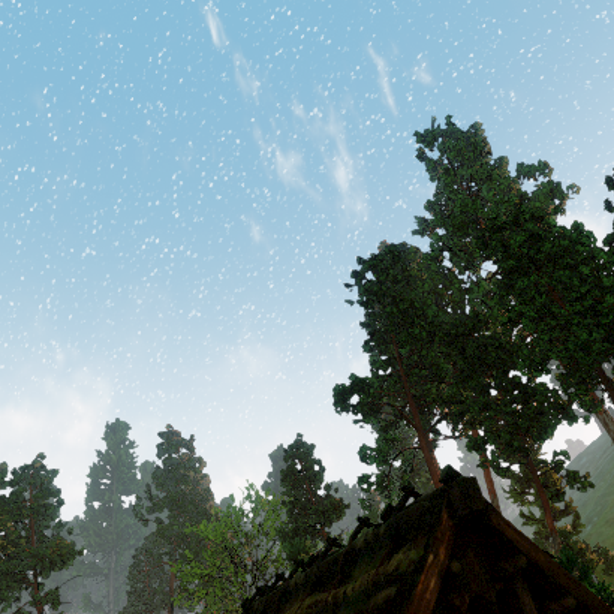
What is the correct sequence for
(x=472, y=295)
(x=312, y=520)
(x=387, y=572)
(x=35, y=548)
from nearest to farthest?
(x=387, y=572)
(x=472, y=295)
(x=312, y=520)
(x=35, y=548)

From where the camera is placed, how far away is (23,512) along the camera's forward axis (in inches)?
2492

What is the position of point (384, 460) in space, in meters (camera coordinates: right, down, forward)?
(6.57, 12.93, 38.26)

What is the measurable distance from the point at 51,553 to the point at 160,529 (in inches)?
622

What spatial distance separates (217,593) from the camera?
53.0 metres

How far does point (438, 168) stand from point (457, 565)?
6994 centimetres

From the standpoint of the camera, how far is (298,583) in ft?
37.9

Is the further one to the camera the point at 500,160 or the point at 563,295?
the point at 500,160

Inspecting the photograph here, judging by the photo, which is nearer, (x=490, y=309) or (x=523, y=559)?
(x=523, y=559)

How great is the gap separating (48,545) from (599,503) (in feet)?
258

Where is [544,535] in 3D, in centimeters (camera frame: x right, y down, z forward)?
(2762, 2644, 5002)

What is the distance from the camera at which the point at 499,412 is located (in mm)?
33358

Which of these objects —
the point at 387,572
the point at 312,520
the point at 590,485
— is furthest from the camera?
the point at 312,520

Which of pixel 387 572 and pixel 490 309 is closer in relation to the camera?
pixel 387 572

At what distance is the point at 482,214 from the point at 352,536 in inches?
1781

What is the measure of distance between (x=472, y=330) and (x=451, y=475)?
33307 mm

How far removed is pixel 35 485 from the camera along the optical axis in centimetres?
6685

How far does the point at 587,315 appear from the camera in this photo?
2843 centimetres

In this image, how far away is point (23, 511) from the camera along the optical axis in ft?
208

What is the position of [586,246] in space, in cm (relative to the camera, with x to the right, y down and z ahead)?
(1963, -413, 3264)

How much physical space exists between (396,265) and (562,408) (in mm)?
21863

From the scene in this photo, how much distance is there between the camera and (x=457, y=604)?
22.3 feet

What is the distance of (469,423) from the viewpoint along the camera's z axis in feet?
122
